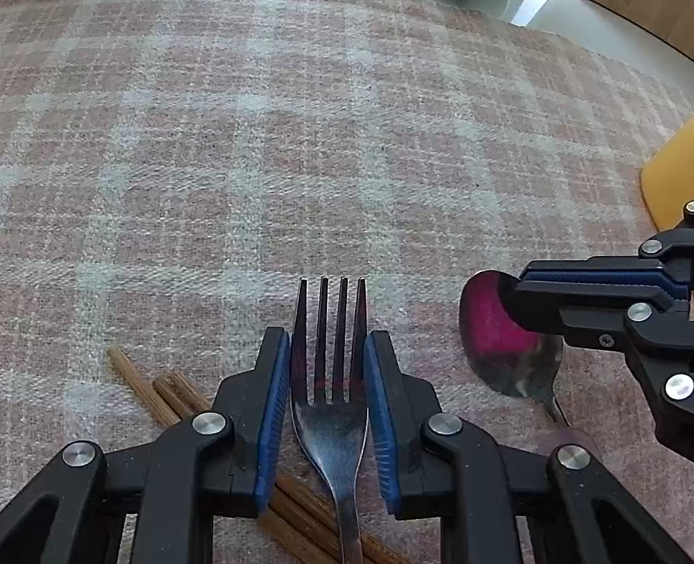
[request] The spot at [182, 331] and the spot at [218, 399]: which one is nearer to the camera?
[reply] It's the spot at [218, 399].
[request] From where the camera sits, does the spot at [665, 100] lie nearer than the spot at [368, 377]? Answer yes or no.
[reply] No.
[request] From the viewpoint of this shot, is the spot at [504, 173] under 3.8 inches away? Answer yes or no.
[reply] No.
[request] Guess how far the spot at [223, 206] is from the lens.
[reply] It's roughly 5.6 inches from the lens.
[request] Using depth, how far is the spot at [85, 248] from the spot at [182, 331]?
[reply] About 1.8 inches apart.
